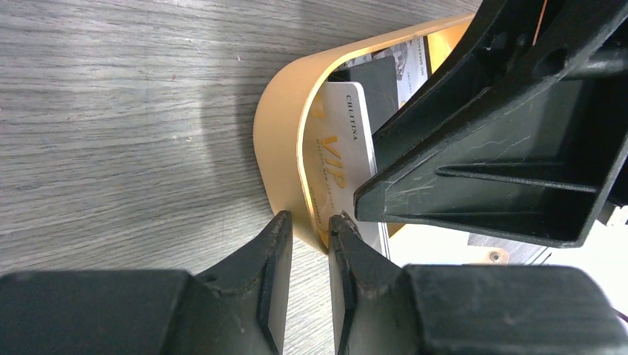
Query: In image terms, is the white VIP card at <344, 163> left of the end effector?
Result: Nope.
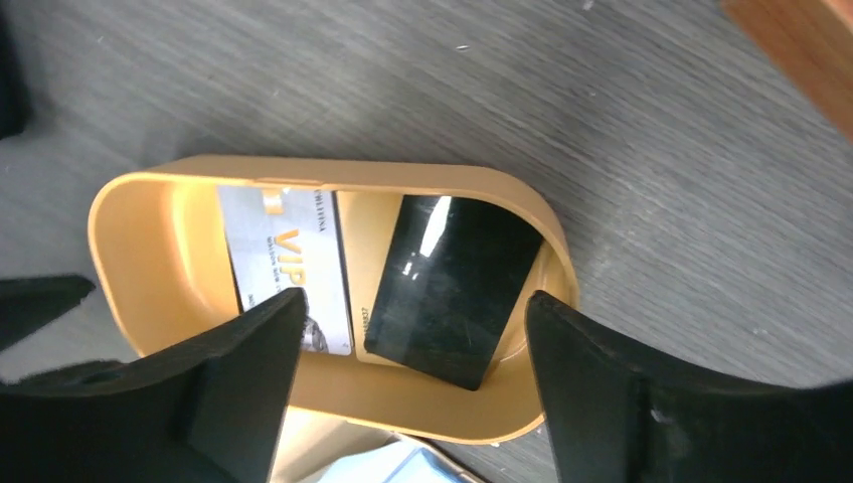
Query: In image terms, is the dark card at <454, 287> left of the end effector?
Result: Nope.
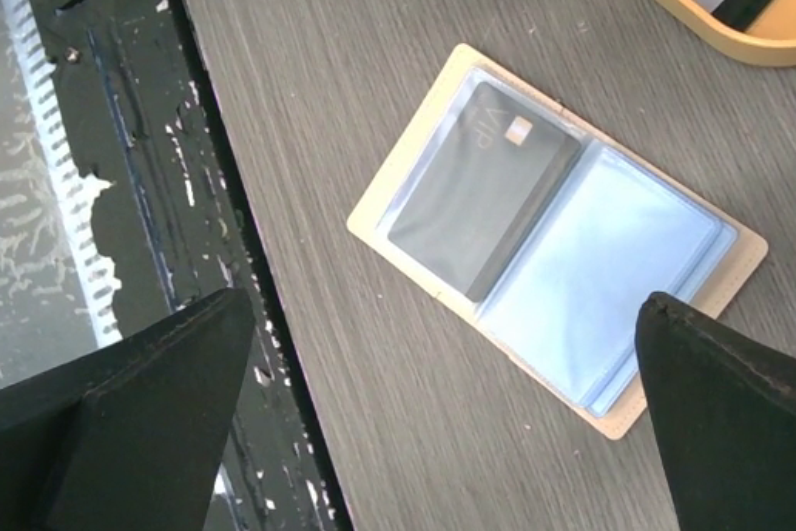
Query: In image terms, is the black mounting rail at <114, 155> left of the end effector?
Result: Yep.
